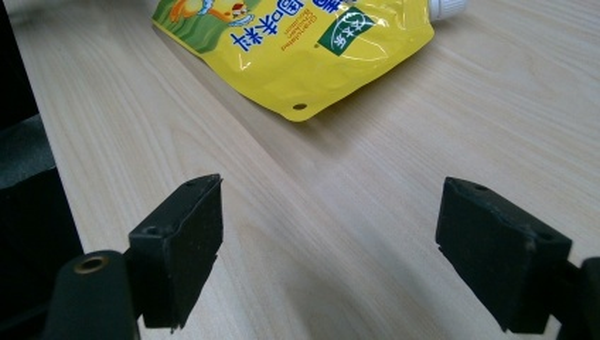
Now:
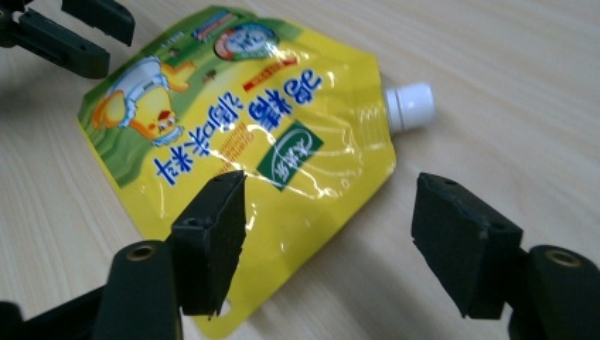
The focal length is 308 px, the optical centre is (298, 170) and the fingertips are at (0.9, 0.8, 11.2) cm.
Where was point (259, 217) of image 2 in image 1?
[318, 72]
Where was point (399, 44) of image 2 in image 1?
out of view
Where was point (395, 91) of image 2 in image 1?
out of view
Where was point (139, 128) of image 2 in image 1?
[216, 14]
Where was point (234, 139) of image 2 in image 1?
[299, 21]
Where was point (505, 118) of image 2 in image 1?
[522, 18]
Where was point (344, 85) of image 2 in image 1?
out of view
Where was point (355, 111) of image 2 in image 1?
[402, 2]
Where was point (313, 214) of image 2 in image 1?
[365, 70]
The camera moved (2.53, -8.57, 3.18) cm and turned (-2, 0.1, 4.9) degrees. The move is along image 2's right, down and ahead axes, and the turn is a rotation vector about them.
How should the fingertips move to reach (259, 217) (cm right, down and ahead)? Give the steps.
In image 1: (318, 72)
Lens distortion: small
Without the rotation = (318, 72) rotated by (2, -0.1, -4.9) degrees = (309, 59)
Shift in y = 59 - 217 = -158 px
Pixels from centre = 59 - 170 = -111 px
Depth = (focal length * move down - pixels from centre * move ahead) / shift = (308 * (-8.57) - (-111) * 3.18) / (-158) = (-2639.56 - (-352.98)) / (-158) = -2286.58 / (-158) = 14.5 cm
Right of the camera = (x - centre x) * depth / focal length = (259 - 298) * 14.5 / 308 = -1.8 cm
Down from the camera = (y - centre y) * depth / focal length = (217 - 170) * 14.5 / 308 = 2.2 cm
From the fingertips = (right, down, depth) - fingertips = (-1.8, 2.2, 14.5) - (0.9, 0.8, 11.2) = (-2.7, 1.4, 3.3) cm
Would closing now pinch that exact spot? no
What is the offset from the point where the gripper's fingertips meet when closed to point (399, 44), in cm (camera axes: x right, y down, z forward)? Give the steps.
In image 1: out of view, so can't triangulate
Depth by eye: about 19.4 cm
Right of the camera = (x - centre x) * depth / focal length = (399 - 298) * 19.4 / 308 = 6.4 cm
Down from the camera = (y - centre y) * depth / focal length = (44 - 170) * 19.4 / 308 = -7.9 cm
From the fingertips = (right, down, depth) - fingertips = (6.4, -7.9, 19.4) - (0.9, 0.8, 11.2) = (5.5, -8.7, 8.2) cm
Would closing now pinch that exact spot? no
